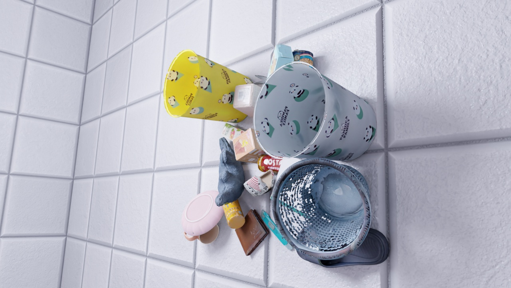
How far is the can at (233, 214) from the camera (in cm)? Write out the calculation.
Opposite edges: (229, 202), (238, 228)
Physical size ≈ 9.4 cm
Size in pixels = √((238 − 229)² + (228 − 202)²) = 28 px
Focal length ≈ 370 px
Distance from the camera = focal length × physical size ÷ size in pixels = 370 × 9.4 ÷ 28 = 124.2 cm
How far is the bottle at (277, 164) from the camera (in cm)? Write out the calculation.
Opposite edges: (259, 156), (298, 161)
Physical size ≈ 12.1 cm
Size in pixels = √((298 − 259)² + (161 − 156)²) = 39 px
Distance from the camera = focal length × physical size ÷ size in pixels = 370 × 12.1 ÷ 39 = 114.8 cm
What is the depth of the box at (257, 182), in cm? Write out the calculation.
Opposite edges: (245, 189), (274, 173)
Physical size ≈ 10.4 cm
Size in pixels = √((274 − 245)² + (189 − 173)²) = 33 px
Distance from the camera = focal length × physical size ÷ size in pixels = 370 × 10.4 ÷ 33 = 116.6 cm
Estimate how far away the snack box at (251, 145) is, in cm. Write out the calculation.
Opposite edges: (241, 133), (256, 162)
Physical size ≈ 10.9 cm
Size in pixels = √((256 − 241)² + (162 − 133)²) = 33 px
Distance from the camera = focal length × physical size ÷ size in pixels = 370 × 10.9 ÷ 33 = 122.2 cm
